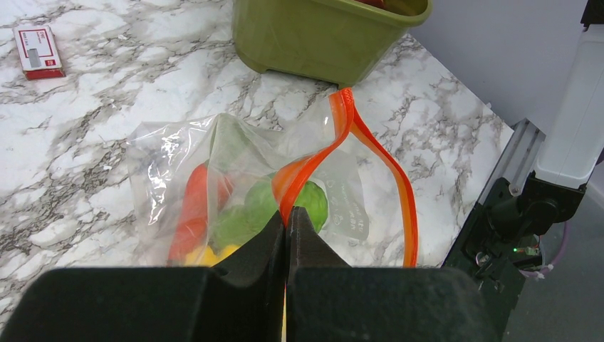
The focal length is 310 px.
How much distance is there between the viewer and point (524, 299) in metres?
0.476

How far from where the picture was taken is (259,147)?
0.405 metres

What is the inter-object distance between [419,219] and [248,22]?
0.379 metres

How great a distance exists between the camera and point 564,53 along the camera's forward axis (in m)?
0.574

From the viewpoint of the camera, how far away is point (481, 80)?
69.2cm

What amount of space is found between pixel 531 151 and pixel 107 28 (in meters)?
0.810

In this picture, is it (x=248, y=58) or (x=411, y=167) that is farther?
(x=411, y=167)

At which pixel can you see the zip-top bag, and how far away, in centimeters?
(167, 152), 38.1 centimeters

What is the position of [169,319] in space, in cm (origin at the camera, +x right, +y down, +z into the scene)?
(-1.3, 1.4, 3.0)

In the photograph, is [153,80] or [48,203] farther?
[153,80]

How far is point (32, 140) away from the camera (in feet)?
1.115

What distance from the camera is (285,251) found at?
0.091m

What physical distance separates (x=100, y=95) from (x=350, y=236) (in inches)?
14.72

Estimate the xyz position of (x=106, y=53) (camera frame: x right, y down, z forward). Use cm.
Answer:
(-26.9, -16.5, 41.4)

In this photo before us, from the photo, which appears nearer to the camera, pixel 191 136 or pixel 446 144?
pixel 191 136

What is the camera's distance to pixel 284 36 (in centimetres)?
41.3

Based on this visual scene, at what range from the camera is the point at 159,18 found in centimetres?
46.9

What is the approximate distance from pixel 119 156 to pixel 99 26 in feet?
0.684
